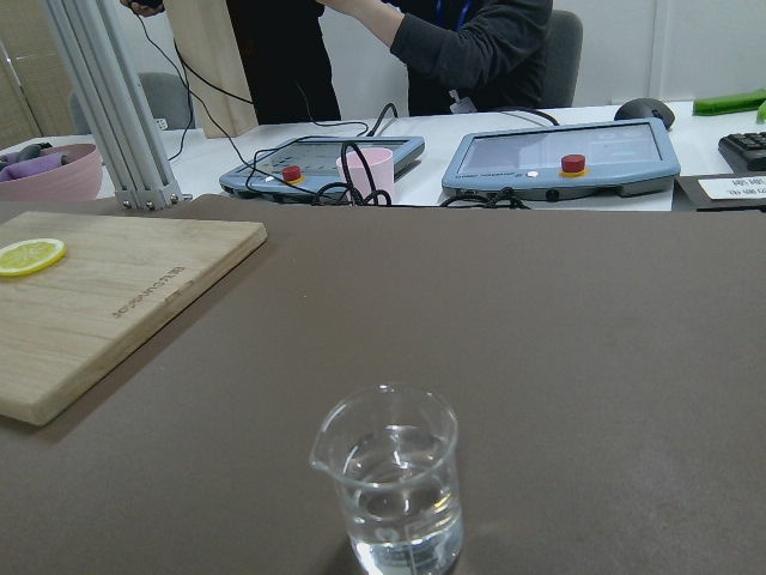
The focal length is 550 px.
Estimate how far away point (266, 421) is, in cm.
29.6
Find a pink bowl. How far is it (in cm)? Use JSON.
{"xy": [76, 180], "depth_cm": 90.8}
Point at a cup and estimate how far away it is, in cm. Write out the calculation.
Position in the image: (384, 446)
Edge pixels: (334, 484), (456, 477)
Size in the image = sqrt((456 - 334)^2 + (484 - 477)^2) = 122 px
True size: about 4.4 cm
Distance from the camera = focal length * true size / size in the image = 550 * 4.4 / 122 = 19.8 cm
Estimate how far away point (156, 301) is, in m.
0.392
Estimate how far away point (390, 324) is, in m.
0.356
